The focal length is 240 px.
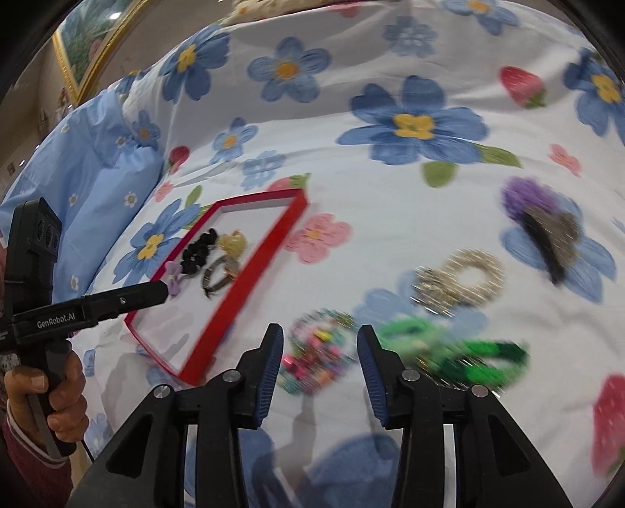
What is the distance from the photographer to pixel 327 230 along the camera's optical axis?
0.288 meters

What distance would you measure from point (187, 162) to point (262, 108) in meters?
0.290

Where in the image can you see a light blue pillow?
[94, 156]

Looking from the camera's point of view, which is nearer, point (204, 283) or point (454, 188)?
point (454, 188)

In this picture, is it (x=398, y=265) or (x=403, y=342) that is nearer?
(x=403, y=342)

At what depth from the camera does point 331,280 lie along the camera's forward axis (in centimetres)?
23.9

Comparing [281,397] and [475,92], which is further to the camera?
[475,92]

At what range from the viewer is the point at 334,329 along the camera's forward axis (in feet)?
0.653

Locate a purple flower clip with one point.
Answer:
(523,197)

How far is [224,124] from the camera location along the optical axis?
51.1 centimetres

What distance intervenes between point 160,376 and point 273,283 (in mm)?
175

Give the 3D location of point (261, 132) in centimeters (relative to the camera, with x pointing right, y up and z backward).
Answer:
(-12.9, 31.3, -48.3)

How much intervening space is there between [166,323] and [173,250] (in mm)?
141

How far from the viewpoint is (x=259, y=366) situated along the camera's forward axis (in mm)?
83

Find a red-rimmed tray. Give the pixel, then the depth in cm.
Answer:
[250,270], 25.5 cm

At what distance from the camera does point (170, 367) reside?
0.218m

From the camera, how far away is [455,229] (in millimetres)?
225

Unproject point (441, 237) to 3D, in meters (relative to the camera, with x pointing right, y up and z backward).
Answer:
(0.128, 0.031, -0.224)

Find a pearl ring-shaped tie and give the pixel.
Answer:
[461,281]

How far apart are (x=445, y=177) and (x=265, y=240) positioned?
24.7cm

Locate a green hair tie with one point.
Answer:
[449, 352]

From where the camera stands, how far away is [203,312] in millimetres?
270

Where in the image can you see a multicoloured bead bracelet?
[316, 360]
